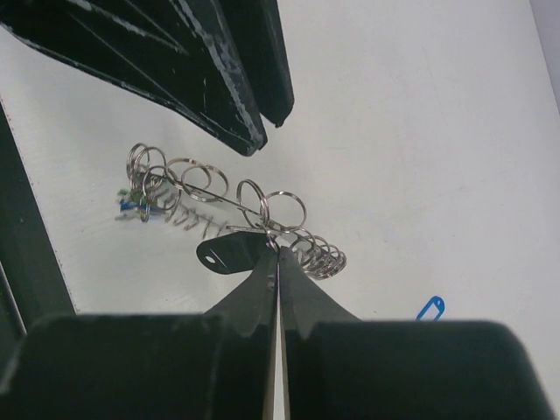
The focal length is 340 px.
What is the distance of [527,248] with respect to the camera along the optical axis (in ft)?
1.57

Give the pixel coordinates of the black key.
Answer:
[223, 255]

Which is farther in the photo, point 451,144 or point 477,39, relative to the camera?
point 477,39

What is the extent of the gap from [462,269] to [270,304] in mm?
412

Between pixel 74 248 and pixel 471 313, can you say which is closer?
pixel 74 248

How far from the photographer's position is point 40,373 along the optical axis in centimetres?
3.1

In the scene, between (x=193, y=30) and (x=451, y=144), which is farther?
(x=451, y=144)

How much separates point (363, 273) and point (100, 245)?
25.4 cm

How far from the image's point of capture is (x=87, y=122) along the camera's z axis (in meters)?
0.27

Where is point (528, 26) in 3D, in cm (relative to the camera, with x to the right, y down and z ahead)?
(37.7, -28.7, 51.7)

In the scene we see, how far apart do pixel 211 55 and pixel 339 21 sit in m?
0.34

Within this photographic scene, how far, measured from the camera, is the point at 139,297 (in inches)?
10.88

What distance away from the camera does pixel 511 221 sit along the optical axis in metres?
0.47

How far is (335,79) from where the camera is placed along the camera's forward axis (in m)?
0.37

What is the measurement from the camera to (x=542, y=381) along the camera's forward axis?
47.3cm

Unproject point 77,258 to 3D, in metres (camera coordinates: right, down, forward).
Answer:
(-0.157, 0.034, 0.261)

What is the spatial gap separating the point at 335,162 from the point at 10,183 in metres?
0.28

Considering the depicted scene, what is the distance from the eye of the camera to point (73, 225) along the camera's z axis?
261 millimetres
